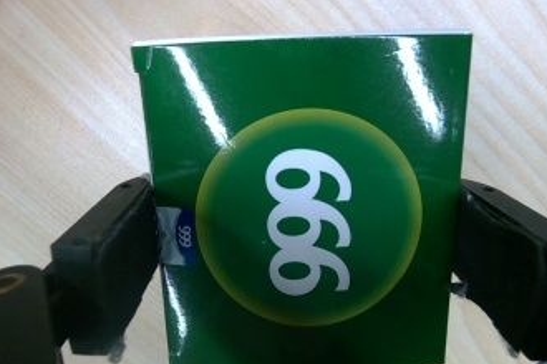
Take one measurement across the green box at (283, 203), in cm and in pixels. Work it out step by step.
True span ≈ 7.0 cm
Endpoints: (157, 207), (455, 198)
Apparent span = √((455 - 157)² + (207 - 198)²) = 298 px
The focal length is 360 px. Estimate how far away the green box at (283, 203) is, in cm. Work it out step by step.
Distance from the camera = focal length · true span / apparent span = 360 · 7.0 / 298 = 8.5 cm
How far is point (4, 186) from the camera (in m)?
0.164
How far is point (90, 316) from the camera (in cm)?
6.6
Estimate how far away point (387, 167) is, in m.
0.081
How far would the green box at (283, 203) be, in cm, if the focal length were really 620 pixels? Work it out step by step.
Distance from the camera = focal length · true span / apparent span = 620 · 7.0 / 298 = 14.6 cm
